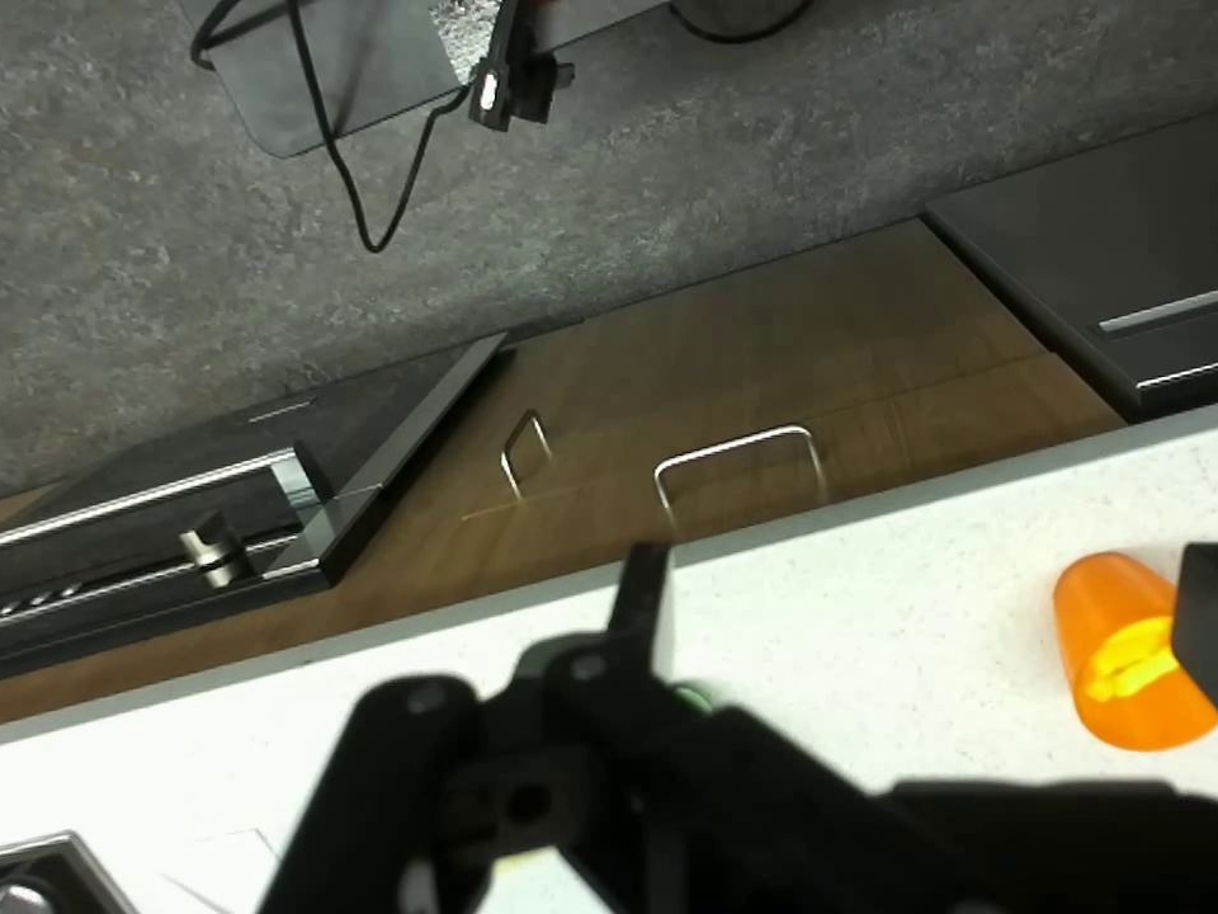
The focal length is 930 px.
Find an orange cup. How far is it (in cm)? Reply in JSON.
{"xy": [1146, 712], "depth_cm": 44.9}
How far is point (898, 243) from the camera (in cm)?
109.8
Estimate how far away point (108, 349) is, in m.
1.428
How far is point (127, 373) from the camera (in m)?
1.445
